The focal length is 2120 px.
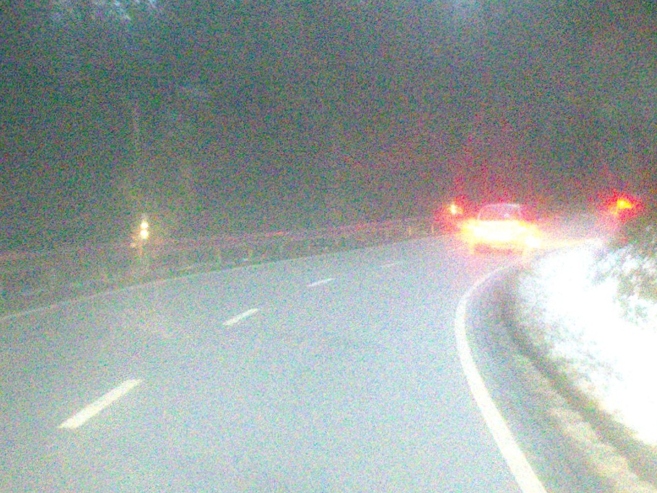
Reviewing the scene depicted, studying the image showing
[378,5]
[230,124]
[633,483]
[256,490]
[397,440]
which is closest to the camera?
[256,490]

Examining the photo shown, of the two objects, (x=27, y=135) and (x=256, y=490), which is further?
(x=27, y=135)

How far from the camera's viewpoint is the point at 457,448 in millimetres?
13652

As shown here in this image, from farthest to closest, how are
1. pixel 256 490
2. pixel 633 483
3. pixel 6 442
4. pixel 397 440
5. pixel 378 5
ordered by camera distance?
pixel 378 5 → pixel 397 440 → pixel 6 442 → pixel 633 483 → pixel 256 490

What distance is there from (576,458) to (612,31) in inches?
1862

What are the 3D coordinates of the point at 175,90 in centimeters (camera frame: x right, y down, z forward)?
(-480, -485, 6658)

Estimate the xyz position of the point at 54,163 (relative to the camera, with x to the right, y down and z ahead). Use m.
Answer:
(-7.56, -2.27, 58.45)

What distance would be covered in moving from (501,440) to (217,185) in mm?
52433

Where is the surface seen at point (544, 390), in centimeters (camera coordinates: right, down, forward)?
(194, 128, 1906)

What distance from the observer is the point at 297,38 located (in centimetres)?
6650

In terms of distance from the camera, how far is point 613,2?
2153 inches

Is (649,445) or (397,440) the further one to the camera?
(397,440)

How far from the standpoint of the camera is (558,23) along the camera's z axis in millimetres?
54870

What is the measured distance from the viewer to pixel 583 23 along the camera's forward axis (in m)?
61.6

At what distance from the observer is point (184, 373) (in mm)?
19268

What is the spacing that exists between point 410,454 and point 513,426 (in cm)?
175

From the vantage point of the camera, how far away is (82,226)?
58021 millimetres

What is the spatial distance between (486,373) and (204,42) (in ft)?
129

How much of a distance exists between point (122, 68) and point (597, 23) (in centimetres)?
1352

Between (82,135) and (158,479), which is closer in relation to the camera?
(158,479)

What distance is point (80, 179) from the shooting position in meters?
58.0

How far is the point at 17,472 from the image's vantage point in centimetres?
1194

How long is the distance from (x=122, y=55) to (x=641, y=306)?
103ft
